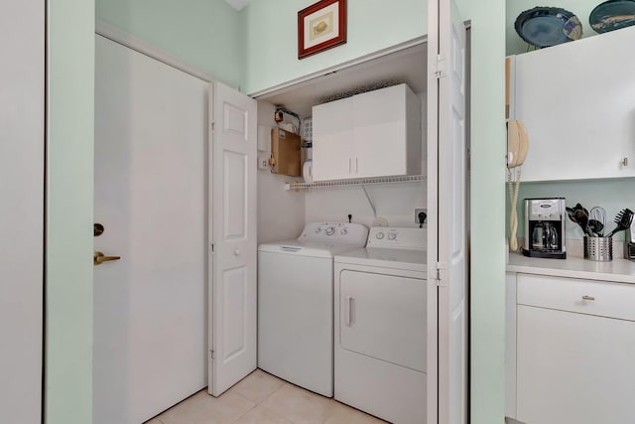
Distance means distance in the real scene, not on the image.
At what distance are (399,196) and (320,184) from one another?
727mm

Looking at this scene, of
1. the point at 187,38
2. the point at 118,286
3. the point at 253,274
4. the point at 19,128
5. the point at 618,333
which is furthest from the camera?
the point at 253,274

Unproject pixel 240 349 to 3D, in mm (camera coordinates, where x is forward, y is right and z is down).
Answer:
(2111, -578, 1029)

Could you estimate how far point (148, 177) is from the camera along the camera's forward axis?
1.67 metres

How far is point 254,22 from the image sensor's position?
2152 mm

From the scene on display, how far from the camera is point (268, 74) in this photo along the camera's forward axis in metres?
2.09

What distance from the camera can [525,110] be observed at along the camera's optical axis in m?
1.66

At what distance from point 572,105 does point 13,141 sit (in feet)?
7.81

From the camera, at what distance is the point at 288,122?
2783 mm

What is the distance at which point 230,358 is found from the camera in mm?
2020

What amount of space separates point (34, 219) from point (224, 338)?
4.93ft

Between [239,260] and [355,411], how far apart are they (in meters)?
1.27

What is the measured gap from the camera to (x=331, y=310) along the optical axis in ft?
6.19

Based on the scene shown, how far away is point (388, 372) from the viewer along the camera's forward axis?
168 centimetres

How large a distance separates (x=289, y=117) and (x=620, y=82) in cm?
230

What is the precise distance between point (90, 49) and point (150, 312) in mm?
1401

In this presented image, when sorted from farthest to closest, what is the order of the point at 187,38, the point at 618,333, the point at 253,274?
the point at 253,274
the point at 187,38
the point at 618,333

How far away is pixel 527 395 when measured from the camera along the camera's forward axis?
4.68 feet

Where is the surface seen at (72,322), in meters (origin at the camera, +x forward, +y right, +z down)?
(0.81, -0.71, 0.32)

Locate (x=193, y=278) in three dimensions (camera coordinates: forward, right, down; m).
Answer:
(1.93, -0.85, 0.46)

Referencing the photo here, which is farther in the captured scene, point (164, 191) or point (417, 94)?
point (417, 94)

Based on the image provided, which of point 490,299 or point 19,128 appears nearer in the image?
point 19,128

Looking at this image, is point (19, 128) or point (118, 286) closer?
point (19, 128)
